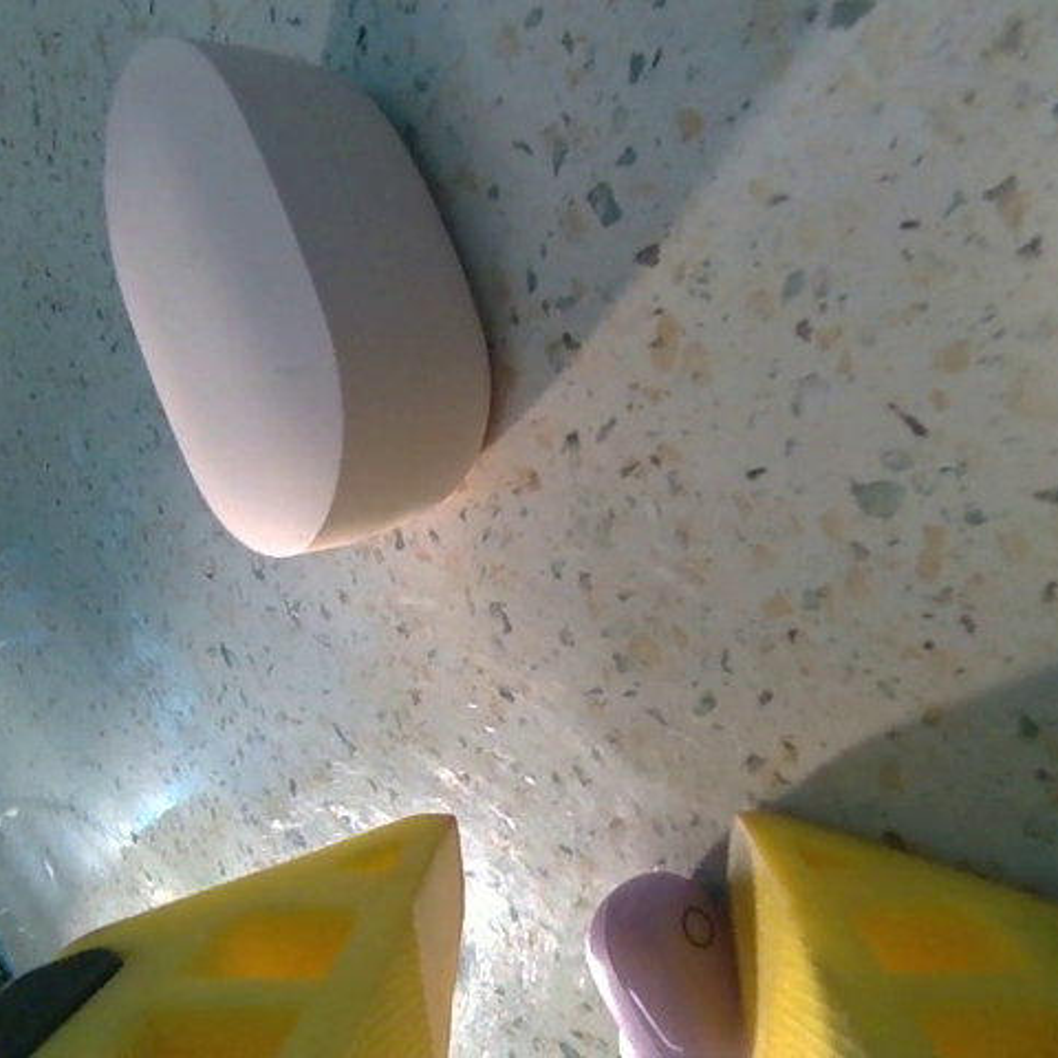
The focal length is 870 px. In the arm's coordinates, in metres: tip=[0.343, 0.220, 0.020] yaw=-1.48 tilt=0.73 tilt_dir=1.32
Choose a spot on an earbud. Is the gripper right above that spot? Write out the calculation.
Earbud: pixel (657, 984)
Spot straight below the gripper: (656, 816)
Offset right in the image ≈ 0.008 m
Offset up in the image ≈ -0.013 m
Image right, in the arm's axes = (cos(yaw), sin(yaw)) = (cos(-1.48), sin(-1.48)) = (0.091, -0.996)
Image up, in the arm's axes = (-sin(yaw), cos(yaw)) = (0.996, 0.091)
Move = offset right × image right + offset up × image up = 0.008 × (0.091, -0.996) + (-0.013) × (0.996, 0.091) = (-0.012, -0.009) m
New position = tip + move = (0.343, 0.220) + (-0.012, -0.009) = (0.331, 0.211) m
Distance to move = √((-0.012)² + (-0.009)²) = 0.015 m
Lined up (within 0.02 m)? 0.015 < 0.02, so yes
